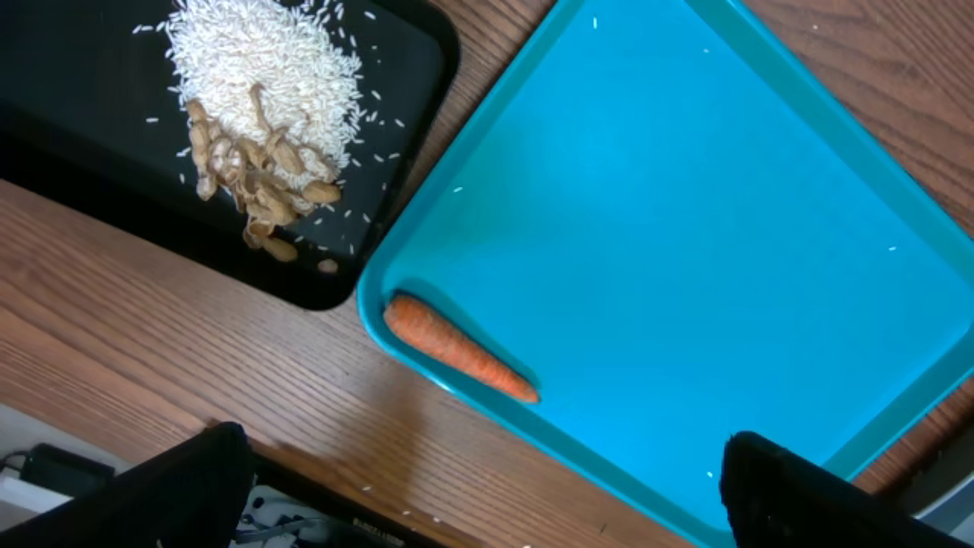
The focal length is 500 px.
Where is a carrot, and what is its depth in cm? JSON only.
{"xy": [423, 329], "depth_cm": 32.1}
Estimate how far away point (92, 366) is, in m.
0.34
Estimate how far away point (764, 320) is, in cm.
36.3
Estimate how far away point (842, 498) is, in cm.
6.7
